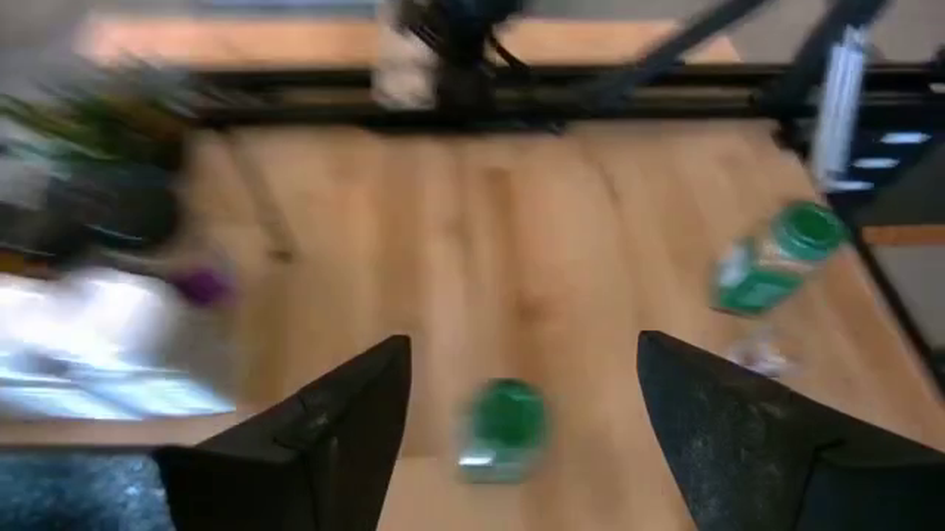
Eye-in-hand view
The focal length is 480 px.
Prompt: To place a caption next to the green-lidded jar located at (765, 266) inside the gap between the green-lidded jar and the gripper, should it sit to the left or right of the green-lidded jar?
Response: Left.

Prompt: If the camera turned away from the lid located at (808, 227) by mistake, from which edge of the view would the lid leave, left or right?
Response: Right.

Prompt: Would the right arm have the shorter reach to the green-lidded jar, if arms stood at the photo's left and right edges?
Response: Yes.

